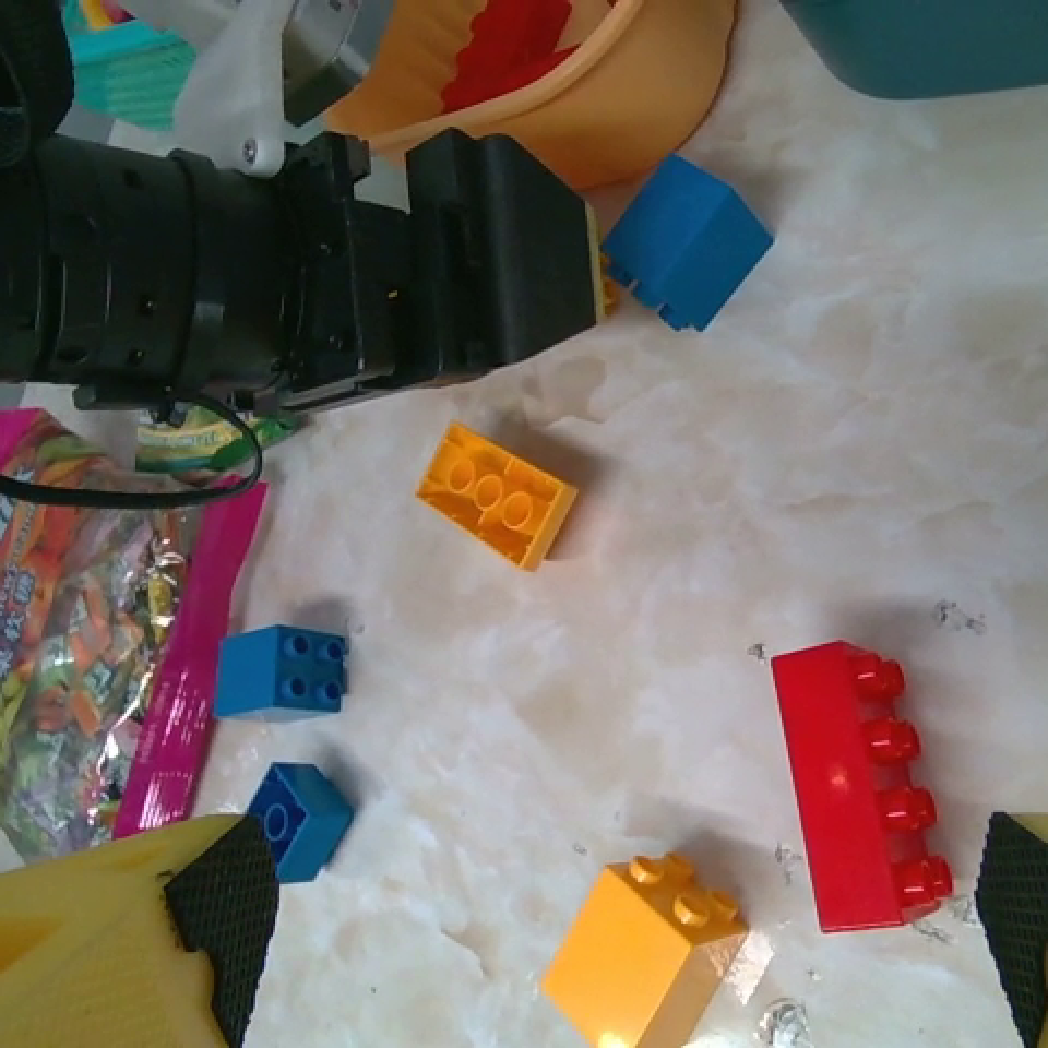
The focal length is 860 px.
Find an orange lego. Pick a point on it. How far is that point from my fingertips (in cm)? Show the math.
Where the fingertips would meet: pixel (630, 857), depth ≈ 9.3 cm
Orange lego: pixel (647, 950), depth ≈ 21.2 cm
Forward = object depth - fingertip depth = 21.2 - 9.3 = 11.9 cm
Right of the fingertips ≈ 0.5 cm
Down from the fingertips ≈ 6.8 cm
Distance = √(forward² + right² + down²) = √(11.9² + 0.5² + 6.8²) = 13.7 cm
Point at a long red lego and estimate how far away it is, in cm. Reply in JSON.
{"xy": [861, 782], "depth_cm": 19.3}
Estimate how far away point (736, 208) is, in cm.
26.2
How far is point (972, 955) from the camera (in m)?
0.20
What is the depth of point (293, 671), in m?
0.33
